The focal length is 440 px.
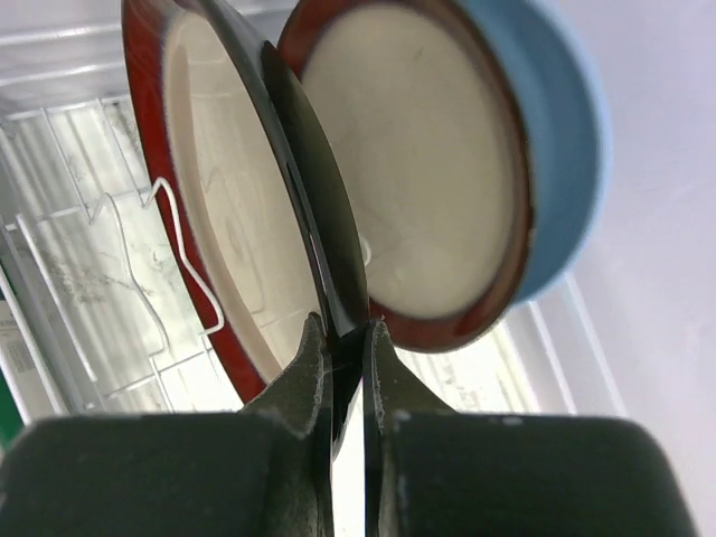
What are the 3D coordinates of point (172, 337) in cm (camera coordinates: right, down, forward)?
(-12.2, 4.5, 29.2)

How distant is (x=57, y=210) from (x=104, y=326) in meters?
0.078

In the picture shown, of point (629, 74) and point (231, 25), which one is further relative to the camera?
point (629, 74)

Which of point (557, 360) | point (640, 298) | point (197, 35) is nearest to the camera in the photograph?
point (197, 35)

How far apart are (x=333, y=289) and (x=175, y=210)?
178 millimetres

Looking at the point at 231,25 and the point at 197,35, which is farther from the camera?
the point at 197,35

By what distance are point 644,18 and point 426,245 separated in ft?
0.618

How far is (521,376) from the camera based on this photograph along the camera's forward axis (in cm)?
40.9

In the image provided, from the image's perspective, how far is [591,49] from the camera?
28.4 cm

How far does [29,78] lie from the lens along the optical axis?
0.792 feet

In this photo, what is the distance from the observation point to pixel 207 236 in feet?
0.821

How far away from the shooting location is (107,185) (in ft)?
0.940

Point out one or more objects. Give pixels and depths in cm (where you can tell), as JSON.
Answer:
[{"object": "white wire dish rack", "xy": [67, 224]}, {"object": "beige plate", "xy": [225, 224], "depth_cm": 23.2}, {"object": "light blue plate", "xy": [559, 147], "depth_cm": 20.2}]

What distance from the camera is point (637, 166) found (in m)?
0.289

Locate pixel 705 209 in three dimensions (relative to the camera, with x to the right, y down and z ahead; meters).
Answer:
(0.215, -0.037, 0.266)

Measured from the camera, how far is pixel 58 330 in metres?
0.265

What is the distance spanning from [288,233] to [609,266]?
0.889 ft

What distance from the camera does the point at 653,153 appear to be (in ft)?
0.909
